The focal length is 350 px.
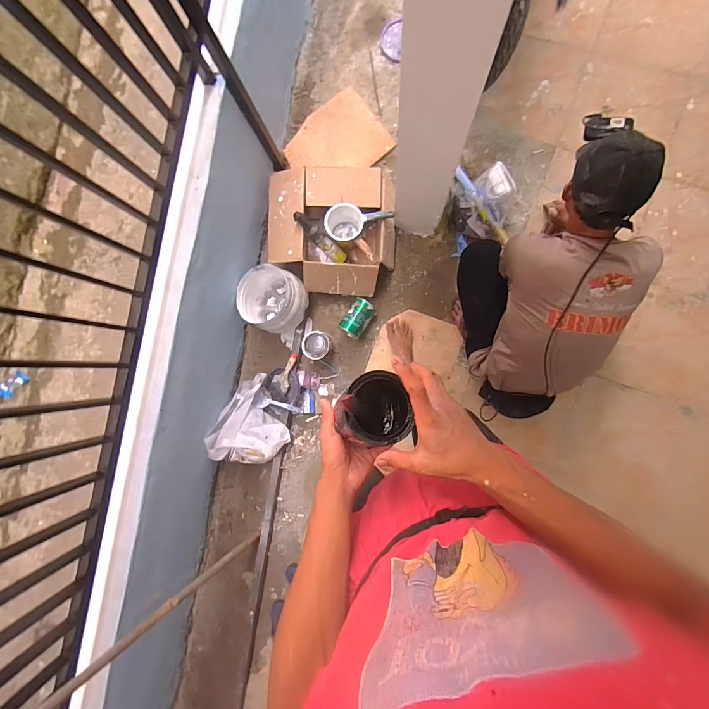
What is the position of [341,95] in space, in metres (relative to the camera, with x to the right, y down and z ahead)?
(-0.054, -1.085, 1.482)

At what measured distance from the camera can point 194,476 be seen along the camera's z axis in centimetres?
130.9

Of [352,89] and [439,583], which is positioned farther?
[352,89]

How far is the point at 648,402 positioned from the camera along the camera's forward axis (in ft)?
4.393

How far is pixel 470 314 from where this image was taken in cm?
116.7

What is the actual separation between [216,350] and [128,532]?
0.618 metres

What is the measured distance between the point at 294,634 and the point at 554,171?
1.664 meters

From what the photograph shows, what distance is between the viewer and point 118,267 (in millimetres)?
1764

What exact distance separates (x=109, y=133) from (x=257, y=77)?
1042mm

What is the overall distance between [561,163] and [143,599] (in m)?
2.162

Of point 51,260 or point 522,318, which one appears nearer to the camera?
point 522,318

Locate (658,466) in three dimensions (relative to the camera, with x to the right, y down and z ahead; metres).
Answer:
(1.176, 0.435, 1.366)

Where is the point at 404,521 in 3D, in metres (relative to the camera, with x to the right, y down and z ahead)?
(0.068, 0.225, 0.475)

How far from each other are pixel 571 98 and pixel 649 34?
400 millimetres

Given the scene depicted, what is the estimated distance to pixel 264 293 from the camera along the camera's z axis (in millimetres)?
1488

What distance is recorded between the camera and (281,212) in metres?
1.329

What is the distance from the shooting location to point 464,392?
4.582 feet

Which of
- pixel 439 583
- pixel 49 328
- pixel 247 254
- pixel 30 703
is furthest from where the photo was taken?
pixel 49 328

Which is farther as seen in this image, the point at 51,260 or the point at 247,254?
the point at 51,260

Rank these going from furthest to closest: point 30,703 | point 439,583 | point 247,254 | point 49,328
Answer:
point 49,328
point 247,254
point 30,703
point 439,583

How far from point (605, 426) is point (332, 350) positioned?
43.49 inches

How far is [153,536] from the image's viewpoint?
1.138 metres

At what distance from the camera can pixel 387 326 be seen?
1370 mm
